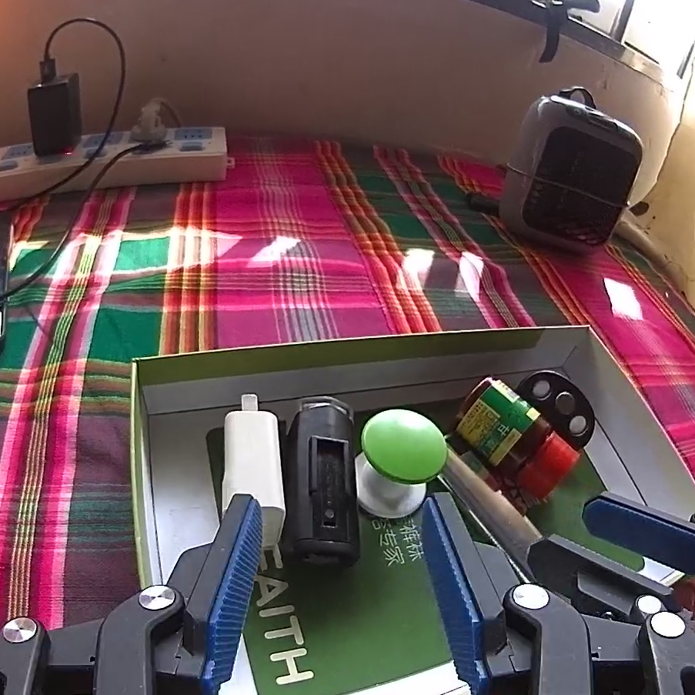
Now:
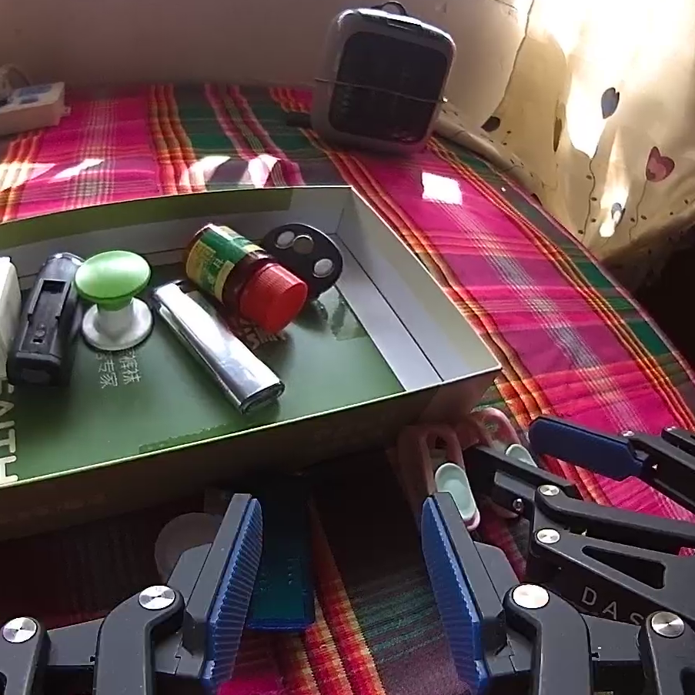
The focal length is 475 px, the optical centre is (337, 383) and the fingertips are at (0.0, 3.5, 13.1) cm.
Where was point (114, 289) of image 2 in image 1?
[419, 469]
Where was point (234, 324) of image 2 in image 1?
[501, 485]
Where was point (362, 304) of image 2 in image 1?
[597, 454]
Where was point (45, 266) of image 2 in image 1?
[303, 413]
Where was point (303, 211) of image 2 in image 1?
[543, 348]
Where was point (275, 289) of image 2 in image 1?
[562, 464]
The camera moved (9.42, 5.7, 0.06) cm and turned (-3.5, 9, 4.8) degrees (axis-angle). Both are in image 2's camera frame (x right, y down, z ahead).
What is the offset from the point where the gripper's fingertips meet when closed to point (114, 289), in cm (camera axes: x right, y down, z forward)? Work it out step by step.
Same point in image 1: (419, 469)
Lens distortion: too large to triangulate
Depth: about 17.4 cm
Right of the camera: about -9.0 cm
Down from the camera: about -3.8 cm
From the fingertips = (right, down, depth) - fingertips = (-9.0, -3.8, 17.4) - (0.0, 3.5, 13.1) = (-9.0, -7.3, 4.3) cm
Would closing now pinch that exact spot? no
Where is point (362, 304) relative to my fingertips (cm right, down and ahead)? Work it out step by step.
Same point in image 1: (597, 454)
Lens distortion: too large to triangulate
Depth: about 25.1 cm
Right of the camera = (x - centre x) * depth / focal length = (362 - 337) * 25.1 / 475 = 1.3 cm
Down from the camera = (y - centre y) * depth / focal length = (304 - 383) * 25.1 / 475 = -4.2 cm
From the fingertips = (right, down, depth) - fingertips = (1.3, -4.2, 25.1) - (0.0, 3.5, 13.1) = (1.3, -7.7, 12.0) cm
Would closing now pinch that exact spot? no
